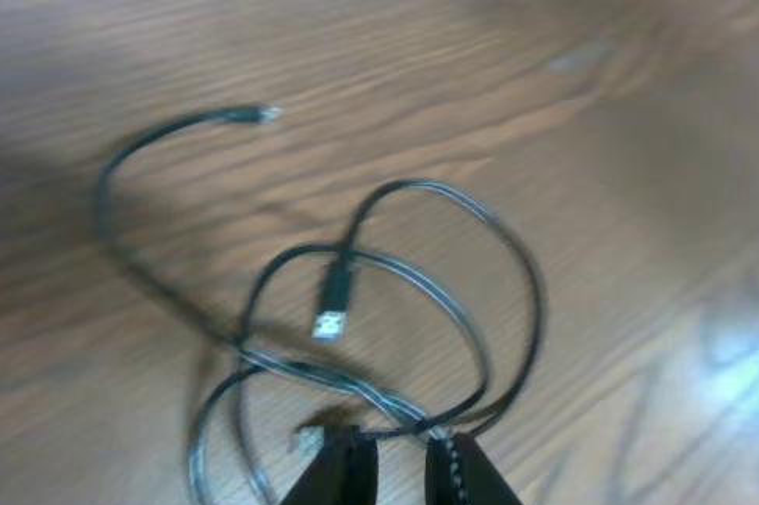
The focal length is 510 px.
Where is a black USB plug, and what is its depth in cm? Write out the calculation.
Location: (334, 299)
Endpoints: (326, 340), (342, 264)
Apparent span = √((342 − 326)² + (340 − 264)²) = 78 px
Actual span ≈ 4.3 cm
Depth = focal length × actual span ÷ apparent span = 510 × 4.3 ÷ 78 = 28.1 cm
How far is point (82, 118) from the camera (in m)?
0.252
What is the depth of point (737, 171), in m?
0.462
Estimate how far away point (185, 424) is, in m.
0.233
